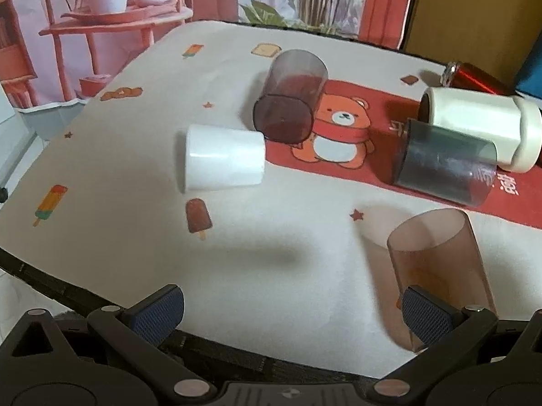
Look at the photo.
To get the dark smoky cup at (292, 101) sliding toward the large white cup at (483, 124), which side of it do I hit, left or right, camera view? Answer: Left
Tap the large white cup at (483, 124) on its side nearest the dark smoky cup at (292, 101). Does it scoot right or left as the camera sees it? Answer: Right
